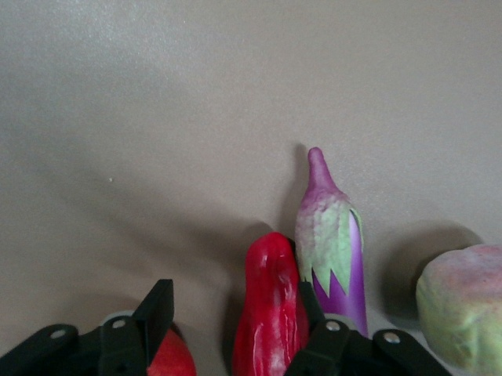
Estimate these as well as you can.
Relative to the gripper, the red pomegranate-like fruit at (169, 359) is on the left.
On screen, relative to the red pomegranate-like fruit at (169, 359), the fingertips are higher.
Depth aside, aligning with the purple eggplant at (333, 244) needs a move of 2.0 inches right and 1.4 inches up.
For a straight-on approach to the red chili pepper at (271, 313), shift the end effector 0.8 inches right and 0.1 inches down.
